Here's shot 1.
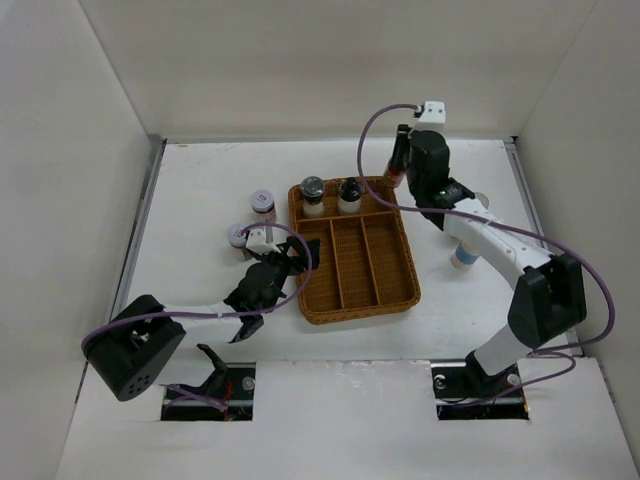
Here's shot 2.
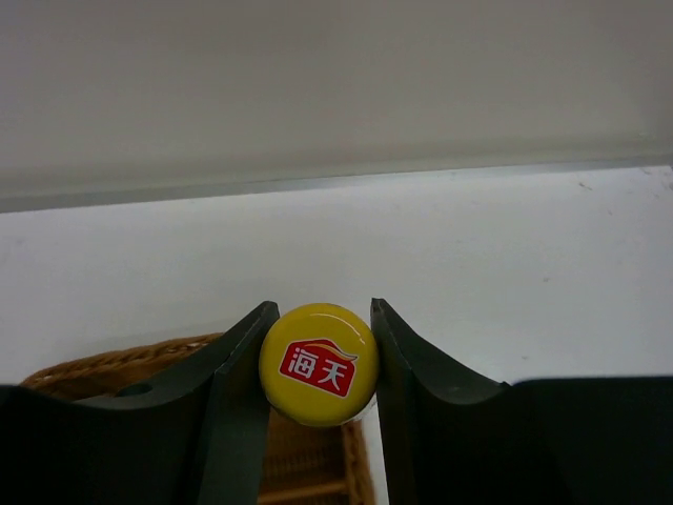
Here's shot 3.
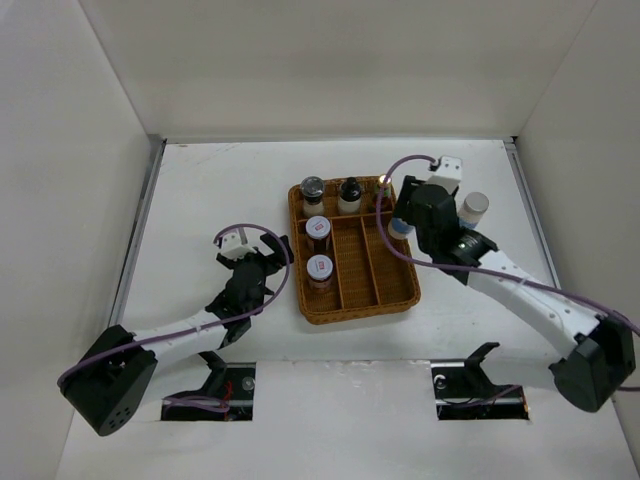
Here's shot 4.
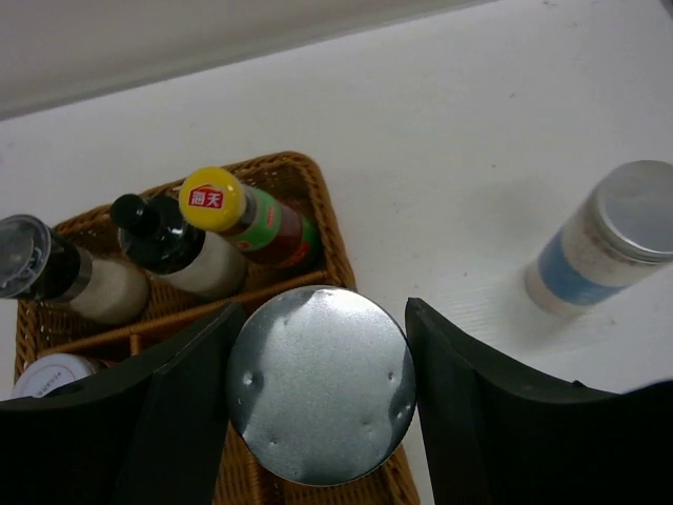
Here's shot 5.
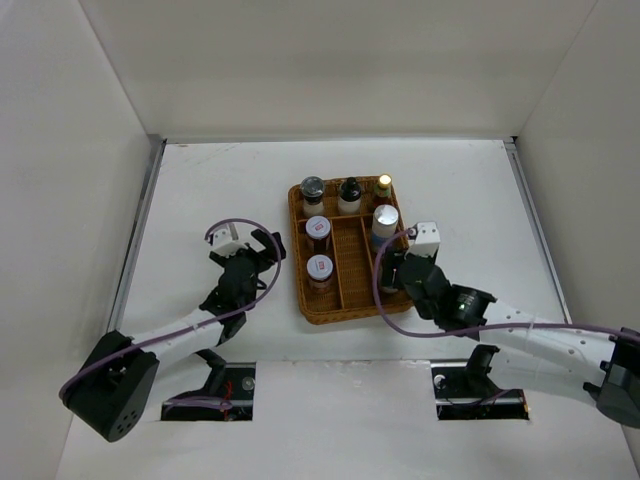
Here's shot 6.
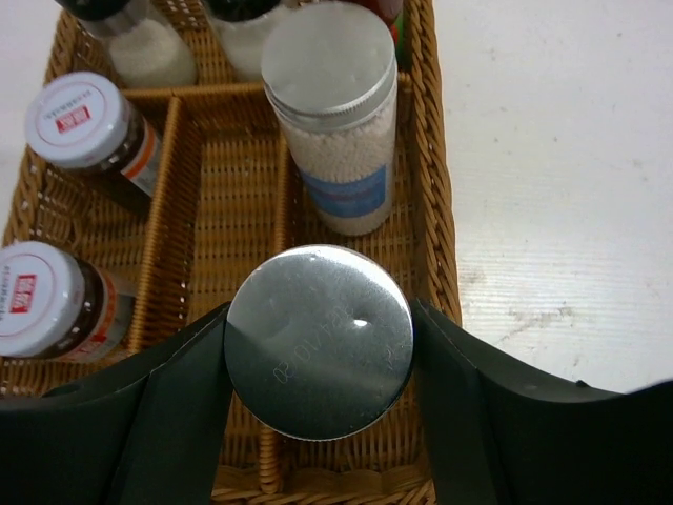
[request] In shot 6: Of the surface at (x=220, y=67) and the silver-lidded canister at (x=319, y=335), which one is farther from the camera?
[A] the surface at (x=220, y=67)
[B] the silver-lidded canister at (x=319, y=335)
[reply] A
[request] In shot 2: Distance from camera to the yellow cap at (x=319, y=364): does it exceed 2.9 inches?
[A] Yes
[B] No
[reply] A
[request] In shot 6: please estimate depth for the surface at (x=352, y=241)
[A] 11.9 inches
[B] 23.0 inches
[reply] A
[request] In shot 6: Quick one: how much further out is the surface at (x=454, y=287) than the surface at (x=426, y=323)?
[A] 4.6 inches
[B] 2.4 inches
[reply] A
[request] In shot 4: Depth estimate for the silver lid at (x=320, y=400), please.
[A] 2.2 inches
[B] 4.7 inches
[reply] B
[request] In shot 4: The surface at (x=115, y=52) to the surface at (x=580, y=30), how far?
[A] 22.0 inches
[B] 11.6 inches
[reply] A
